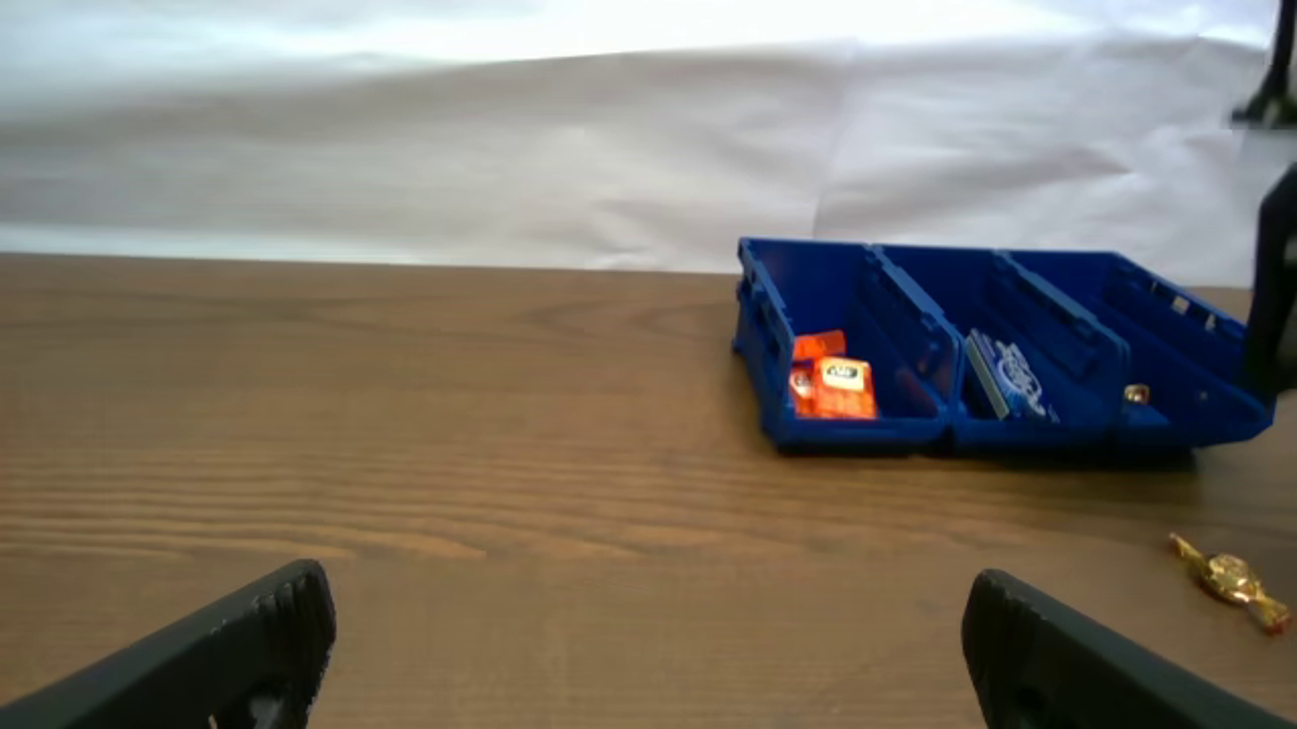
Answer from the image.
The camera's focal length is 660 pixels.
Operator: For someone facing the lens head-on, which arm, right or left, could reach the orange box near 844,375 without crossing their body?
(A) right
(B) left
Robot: (B)
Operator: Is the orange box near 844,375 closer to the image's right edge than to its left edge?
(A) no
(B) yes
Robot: (B)
